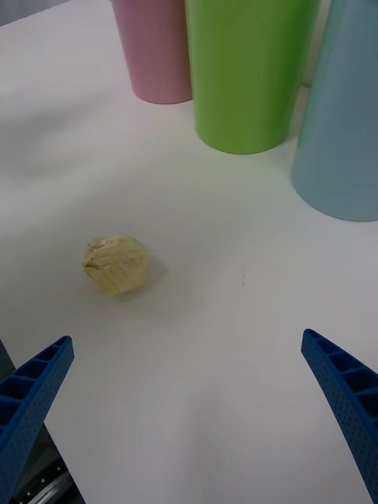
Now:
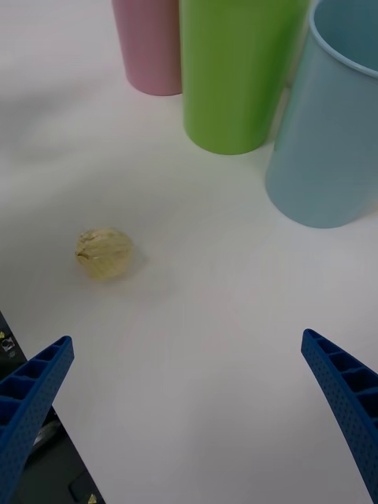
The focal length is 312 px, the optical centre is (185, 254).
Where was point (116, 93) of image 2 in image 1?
[123, 106]
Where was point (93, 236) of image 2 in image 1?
[102, 243]
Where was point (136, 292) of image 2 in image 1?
[155, 307]
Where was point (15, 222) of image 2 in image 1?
[19, 239]
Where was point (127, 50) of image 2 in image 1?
[133, 60]
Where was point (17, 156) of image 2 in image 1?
[23, 173]
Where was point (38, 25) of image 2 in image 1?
[45, 55]
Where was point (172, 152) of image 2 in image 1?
[186, 156]
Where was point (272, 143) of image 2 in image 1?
[295, 138]
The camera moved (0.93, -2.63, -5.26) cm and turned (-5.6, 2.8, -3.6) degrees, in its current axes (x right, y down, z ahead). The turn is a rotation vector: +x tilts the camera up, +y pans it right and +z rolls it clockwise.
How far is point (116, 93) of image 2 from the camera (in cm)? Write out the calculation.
In image 1: (123, 106)
Lens distortion: small
Corrected for the turn = (123, 106) rotated by (5.6, -2.8, 3.6) degrees = (114, 60)
Shift in y = 60 - 93 = -33 px
Pixels from centre = 60 - 254 = -194 px
Depth = (focal length × move down - pixels from centre × move ahead) / shift = (312 × (-2.63) - (-194) × (-5.26)) / (-33) = (-820.56 - 1020.44) / (-33) = -1841 / (-33) = 55.8 cm
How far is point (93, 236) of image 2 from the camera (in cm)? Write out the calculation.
In image 1: (102, 243)
Lens distortion: small
Corrected for the turn = (102, 243) rotated by (5.6, -2.8, 3.6) degrees = (86, 206)
Shift in y = 206 - 236 = -30 px
Pixels from centre = 206 - 254 = -48 px
Depth = (focal length × move down - pixels from centre × move ahead) / shift = (312 × (-2.63) - (-48) × (-5.26)) / (-30) = (-820.56 - 252.48) / (-30) = -1073.04 / (-30) = 35.8 cm
